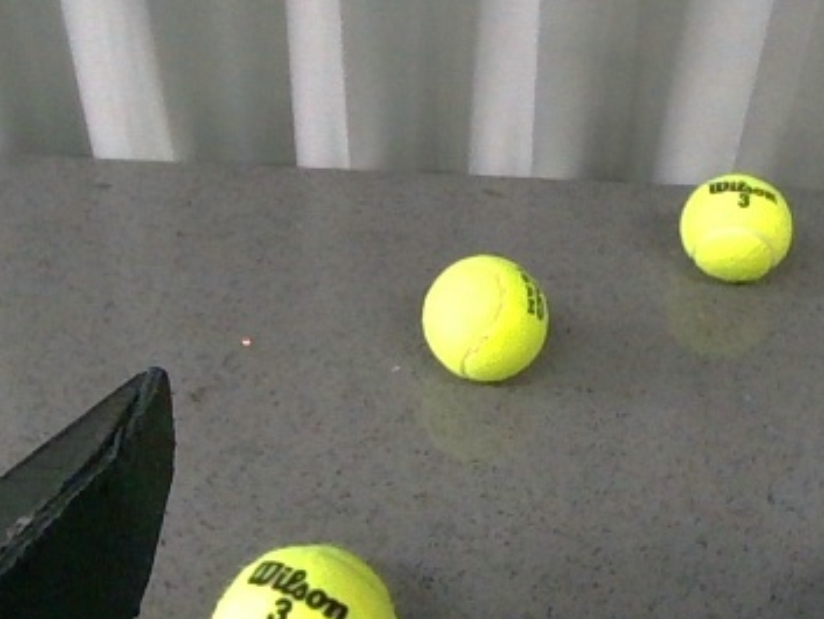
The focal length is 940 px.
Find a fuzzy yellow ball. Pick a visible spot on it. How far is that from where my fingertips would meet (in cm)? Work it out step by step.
Where the fingertips would meet: at (543, 411), depth: about 10.2 cm
Fuzzy yellow ball: at (734, 218), depth: about 57.4 cm
Ahead = object depth - fingertip depth = 57.4 - 10.2 = 47.2 cm
Right of the fingertips: about 15.9 cm
Down from the fingertips: about -1.9 cm
Straight-line distance = sqrt(ahead^2 + right^2 + down^2) = sqrt(47.2^2 + 15.9^2 + (-1.9)^2) = 49.8 cm
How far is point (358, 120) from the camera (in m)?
0.682
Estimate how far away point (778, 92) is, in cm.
67.6
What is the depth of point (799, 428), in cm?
48.9
